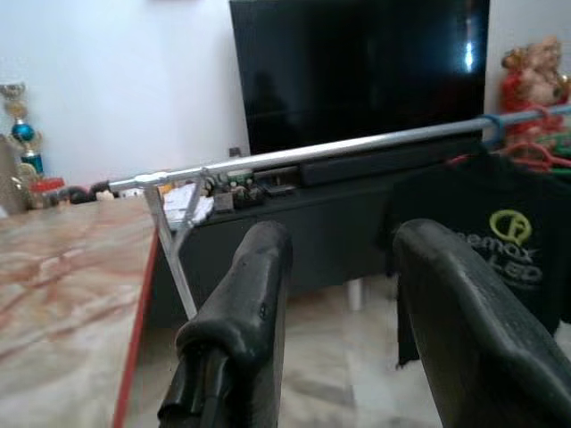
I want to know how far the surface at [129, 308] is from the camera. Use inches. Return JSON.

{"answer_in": 14.9}

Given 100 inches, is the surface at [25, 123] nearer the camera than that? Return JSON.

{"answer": true}

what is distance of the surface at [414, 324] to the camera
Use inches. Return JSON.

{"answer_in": 3.4}

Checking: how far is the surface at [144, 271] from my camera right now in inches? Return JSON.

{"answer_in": 18.2}

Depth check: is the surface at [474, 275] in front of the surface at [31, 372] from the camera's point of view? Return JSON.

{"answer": true}

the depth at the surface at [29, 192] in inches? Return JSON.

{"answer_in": 48.1}

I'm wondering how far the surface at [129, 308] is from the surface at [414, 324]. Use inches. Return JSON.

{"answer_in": 14.2}

